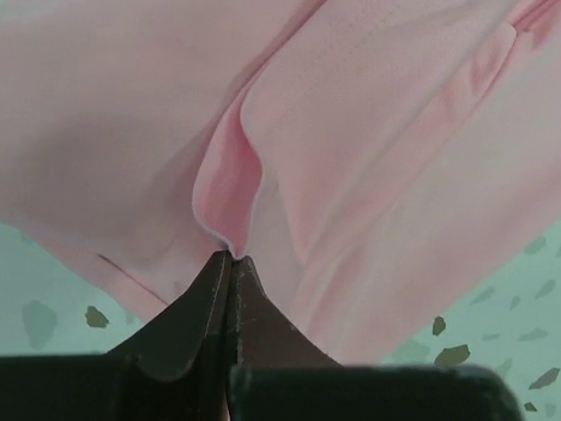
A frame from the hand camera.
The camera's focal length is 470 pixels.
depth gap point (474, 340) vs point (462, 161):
2.3in.
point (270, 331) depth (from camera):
3.4in.
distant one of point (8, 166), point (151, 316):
Point (151, 316).
